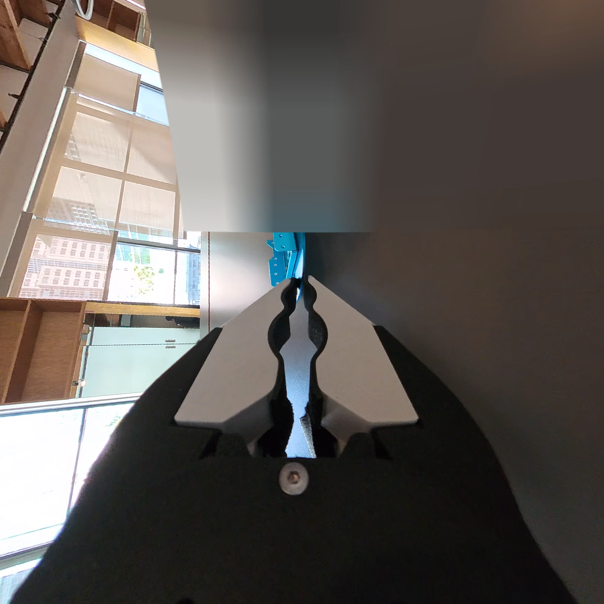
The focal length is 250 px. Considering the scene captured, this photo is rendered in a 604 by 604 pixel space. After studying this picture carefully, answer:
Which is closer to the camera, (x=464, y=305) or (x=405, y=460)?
(x=405, y=460)

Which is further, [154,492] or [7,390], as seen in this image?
[7,390]

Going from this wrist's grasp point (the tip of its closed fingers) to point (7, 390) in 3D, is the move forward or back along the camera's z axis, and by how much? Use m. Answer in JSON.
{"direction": "forward", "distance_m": 1.969}

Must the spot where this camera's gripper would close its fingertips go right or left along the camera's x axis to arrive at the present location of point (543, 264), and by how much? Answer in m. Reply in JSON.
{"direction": "right", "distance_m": 0.062}

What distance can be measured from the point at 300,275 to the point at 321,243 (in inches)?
1.31

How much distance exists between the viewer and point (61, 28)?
3955mm

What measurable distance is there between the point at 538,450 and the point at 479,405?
0.050 feet

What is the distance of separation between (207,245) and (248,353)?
620 millimetres

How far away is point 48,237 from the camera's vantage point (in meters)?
3.05

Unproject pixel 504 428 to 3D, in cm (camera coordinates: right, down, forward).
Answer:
(5.6, 3.5, 7.0)

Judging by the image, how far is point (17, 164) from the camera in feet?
10.16

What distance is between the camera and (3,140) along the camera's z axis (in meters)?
2.71

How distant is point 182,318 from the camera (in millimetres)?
3287

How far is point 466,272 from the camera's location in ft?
0.27

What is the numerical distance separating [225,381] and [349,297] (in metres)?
0.08

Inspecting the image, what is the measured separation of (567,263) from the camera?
0.06 metres

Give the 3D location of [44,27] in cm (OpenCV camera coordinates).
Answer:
(-405.8, -432.6, 399.8)

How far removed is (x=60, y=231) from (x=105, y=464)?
4.36 m

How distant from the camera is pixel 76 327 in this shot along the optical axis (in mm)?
2703

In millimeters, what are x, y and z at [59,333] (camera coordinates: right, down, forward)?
(-2520, 331, 2631)

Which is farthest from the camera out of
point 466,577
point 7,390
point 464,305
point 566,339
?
point 7,390

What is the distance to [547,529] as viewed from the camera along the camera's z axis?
61 mm

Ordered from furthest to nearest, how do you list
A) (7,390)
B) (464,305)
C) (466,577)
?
(7,390), (464,305), (466,577)

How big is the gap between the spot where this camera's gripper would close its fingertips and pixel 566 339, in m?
0.12

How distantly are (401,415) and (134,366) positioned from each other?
344.9 centimetres

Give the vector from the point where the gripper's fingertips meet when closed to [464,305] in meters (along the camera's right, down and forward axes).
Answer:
(0.053, 0.016, -0.071)
